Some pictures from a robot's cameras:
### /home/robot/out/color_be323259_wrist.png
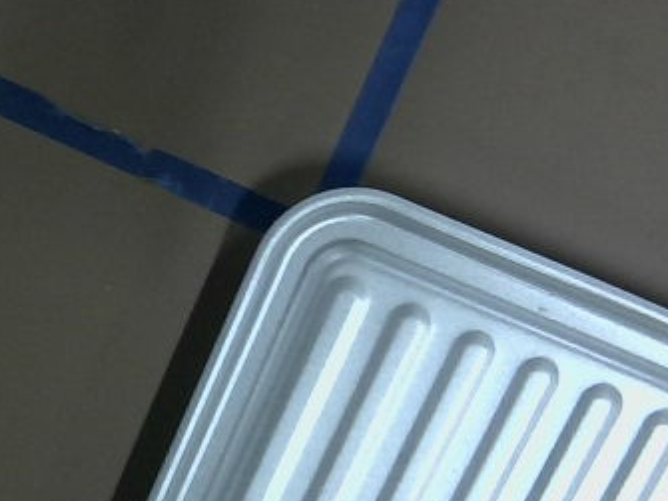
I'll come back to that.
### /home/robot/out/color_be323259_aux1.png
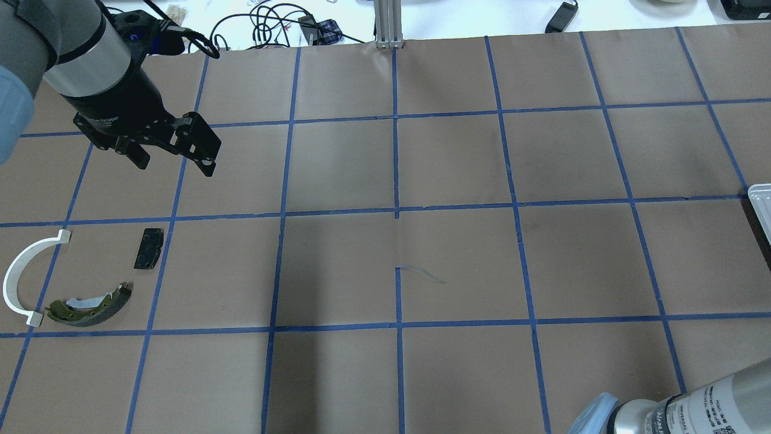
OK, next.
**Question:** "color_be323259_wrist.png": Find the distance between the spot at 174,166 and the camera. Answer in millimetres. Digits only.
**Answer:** 261

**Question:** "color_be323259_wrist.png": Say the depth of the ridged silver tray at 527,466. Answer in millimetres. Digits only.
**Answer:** 280

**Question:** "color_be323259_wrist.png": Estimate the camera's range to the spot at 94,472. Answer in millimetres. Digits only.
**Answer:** 271

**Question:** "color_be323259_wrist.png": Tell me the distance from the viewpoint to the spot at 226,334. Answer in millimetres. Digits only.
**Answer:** 258

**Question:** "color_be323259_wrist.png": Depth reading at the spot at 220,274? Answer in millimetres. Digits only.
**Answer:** 266

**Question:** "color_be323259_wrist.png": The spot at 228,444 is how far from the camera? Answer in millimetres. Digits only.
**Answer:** 271

